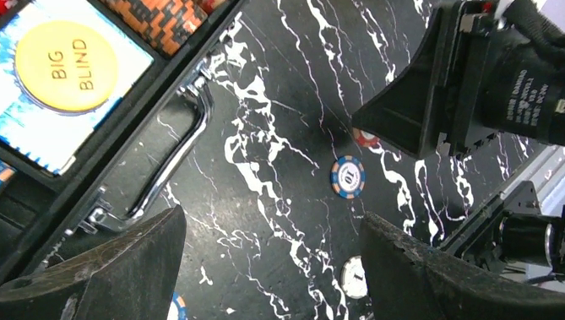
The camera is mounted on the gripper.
Depth reading at the spot at pixel (99, 206)? Roughly is fine.
=> 20 centimeters
Which one's nearer, the spot at pixel (275, 92) or the spot at pixel (207, 267)?
=> The spot at pixel (207, 267)
What's the z-distance of the spot at pixel (547, 183) from the camera? Roughly is fine.
=> 56 centimeters
Estimate the camera's range to the spot at pixel (162, 291). Roughly is fine.
=> 12 centimeters
How much distance separates the camera from the spot at pixel (248, 4)? Roughly is fine.
=> 30 centimeters
camera to the spot at pixel (247, 6) distance pls
Roughly is fine.
=> 30 centimeters
